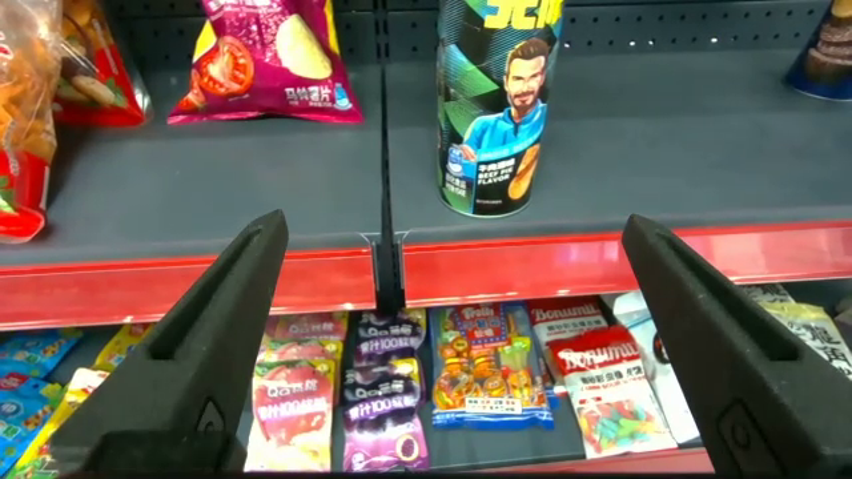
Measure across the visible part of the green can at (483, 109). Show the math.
True span ~ 6.1 cm
Edges: (438, 109), (547, 109)
Span in the image = 547 - 438 = 109 px
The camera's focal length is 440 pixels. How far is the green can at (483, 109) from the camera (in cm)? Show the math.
Depth = focal length * true span / span in the image = 440 * 6.1 / 109 = 24.6 cm
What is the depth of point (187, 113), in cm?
38.0
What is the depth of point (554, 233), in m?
0.271
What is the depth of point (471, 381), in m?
0.604
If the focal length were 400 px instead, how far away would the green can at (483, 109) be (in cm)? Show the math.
Depth = focal length * true span / span in the image = 400 * 6.1 / 109 = 22.4 cm
